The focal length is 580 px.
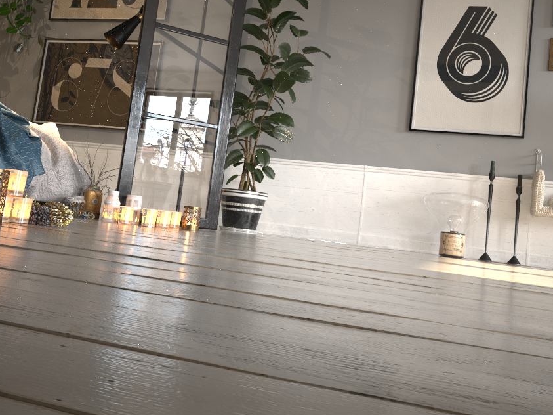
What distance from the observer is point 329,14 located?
4.55 meters

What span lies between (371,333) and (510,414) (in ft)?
1.04

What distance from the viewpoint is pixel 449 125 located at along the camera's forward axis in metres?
4.18

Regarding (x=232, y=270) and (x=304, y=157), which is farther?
(x=304, y=157)

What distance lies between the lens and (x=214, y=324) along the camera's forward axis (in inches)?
28.6

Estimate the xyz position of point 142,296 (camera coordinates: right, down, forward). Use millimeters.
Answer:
(-195, 129, 872)

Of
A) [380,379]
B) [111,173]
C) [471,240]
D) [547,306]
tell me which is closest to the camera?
[380,379]

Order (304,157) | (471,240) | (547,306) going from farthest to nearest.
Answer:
1. (304,157)
2. (471,240)
3. (547,306)

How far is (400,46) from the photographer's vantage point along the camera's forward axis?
4353 mm

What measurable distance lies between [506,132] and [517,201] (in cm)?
51

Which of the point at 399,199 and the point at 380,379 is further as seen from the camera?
the point at 399,199

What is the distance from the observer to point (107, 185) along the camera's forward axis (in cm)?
511

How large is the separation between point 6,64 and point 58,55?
60cm

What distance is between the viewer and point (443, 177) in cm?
419

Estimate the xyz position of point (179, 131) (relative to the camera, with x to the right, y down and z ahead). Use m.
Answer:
(-0.60, -0.47, 3.60)

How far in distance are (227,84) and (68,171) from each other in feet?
3.64

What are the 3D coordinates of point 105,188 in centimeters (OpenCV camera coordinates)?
(-148, -17, 511)

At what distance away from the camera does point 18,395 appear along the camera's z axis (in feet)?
1.32

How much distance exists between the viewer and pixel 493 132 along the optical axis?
4.09m

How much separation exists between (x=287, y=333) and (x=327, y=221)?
3.77 m

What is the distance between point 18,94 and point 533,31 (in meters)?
4.53

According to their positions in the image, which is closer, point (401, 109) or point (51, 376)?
point (51, 376)

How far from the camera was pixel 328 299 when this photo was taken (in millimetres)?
1053
